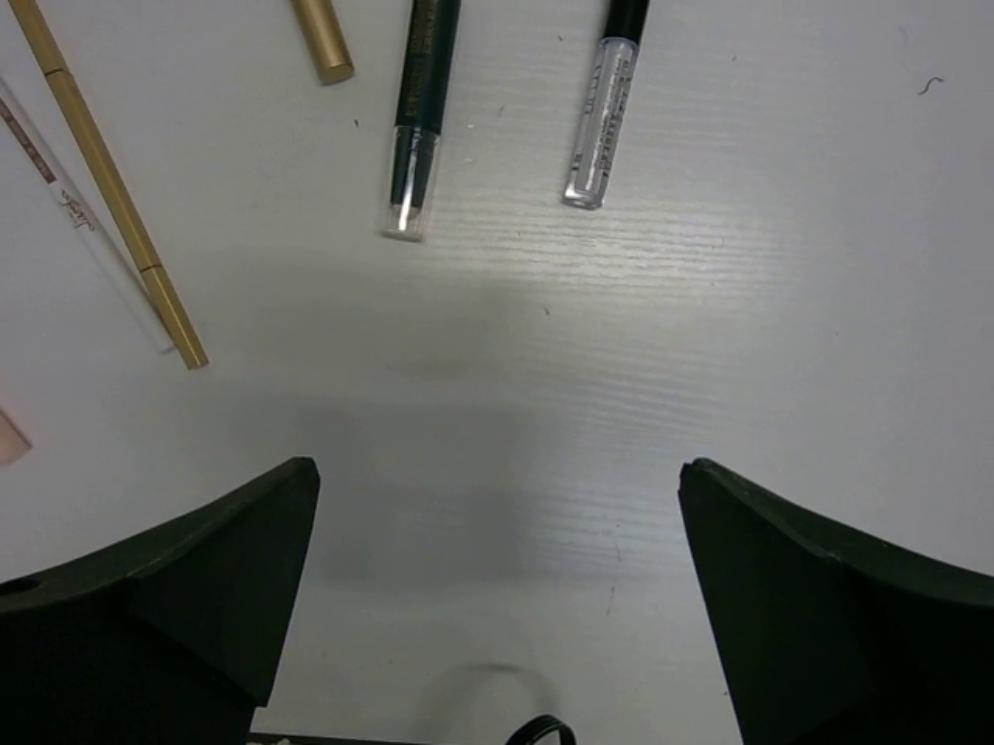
> Taking max over x of the image's centre point and the gold cap near column 326, row 31, which would be picked, the centre or the object?
the centre
> Would you be wrong to say the gold cap near column 326, row 31 is in neither the centre nor the right of the picture?
no
